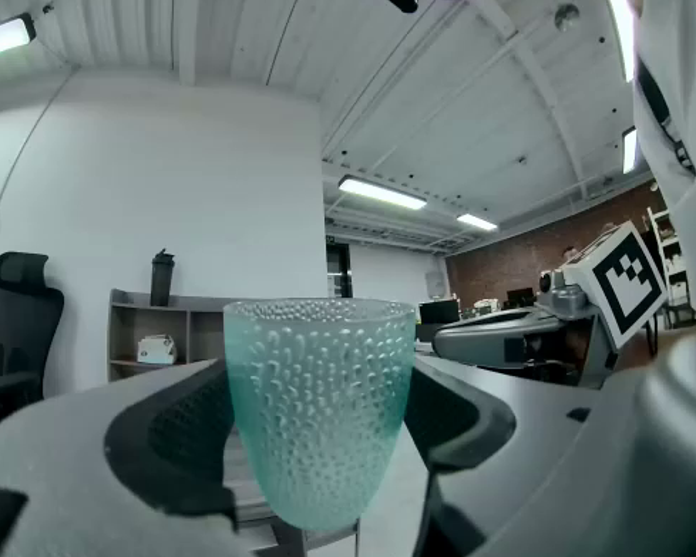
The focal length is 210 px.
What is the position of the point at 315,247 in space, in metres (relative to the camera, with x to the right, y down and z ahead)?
(-0.175, -0.169, 1.139)

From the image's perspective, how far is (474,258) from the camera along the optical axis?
4955 mm

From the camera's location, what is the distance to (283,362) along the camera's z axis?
2.36 inches

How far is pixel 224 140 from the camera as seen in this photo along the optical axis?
0.941m

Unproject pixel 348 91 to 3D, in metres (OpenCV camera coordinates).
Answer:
(0.047, -1.521, 1.397)

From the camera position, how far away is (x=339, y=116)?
5.386 feet

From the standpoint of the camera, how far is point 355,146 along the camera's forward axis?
2.044m

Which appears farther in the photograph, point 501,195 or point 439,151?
point 501,195

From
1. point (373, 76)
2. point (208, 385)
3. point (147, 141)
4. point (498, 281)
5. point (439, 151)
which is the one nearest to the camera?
point (208, 385)

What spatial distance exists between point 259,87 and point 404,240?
4.015 metres

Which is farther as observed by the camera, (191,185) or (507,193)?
(507,193)

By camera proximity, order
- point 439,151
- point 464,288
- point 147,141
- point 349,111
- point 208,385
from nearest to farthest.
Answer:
point 208,385 → point 147,141 → point 349,111 → point 439,151 → point 464,288

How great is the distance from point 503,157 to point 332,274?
3.236 metres

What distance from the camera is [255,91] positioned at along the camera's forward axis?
1100 mm

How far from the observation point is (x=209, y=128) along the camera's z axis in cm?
90.1

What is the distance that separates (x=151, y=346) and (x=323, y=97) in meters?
2.032

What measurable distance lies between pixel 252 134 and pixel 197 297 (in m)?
0.997

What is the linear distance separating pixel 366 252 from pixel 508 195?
2.852 metres

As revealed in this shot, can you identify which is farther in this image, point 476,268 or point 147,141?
point 476,268

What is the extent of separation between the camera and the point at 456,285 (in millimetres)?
5330

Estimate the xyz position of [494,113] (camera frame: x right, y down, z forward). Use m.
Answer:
(1.521, -1.569, 1.597)

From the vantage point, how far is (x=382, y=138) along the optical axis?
1.973m

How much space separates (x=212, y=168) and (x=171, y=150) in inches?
10.31
